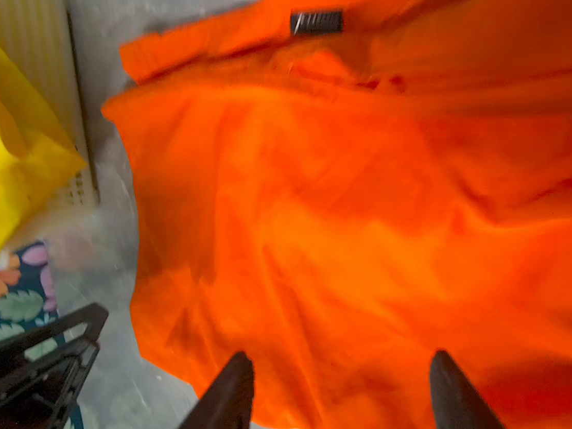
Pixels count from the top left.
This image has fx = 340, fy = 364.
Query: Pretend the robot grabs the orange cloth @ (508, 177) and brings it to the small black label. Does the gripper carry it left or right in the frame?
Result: Left
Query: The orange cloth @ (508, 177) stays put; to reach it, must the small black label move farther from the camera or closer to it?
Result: Closer
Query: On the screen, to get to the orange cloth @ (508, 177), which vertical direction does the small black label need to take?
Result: Down
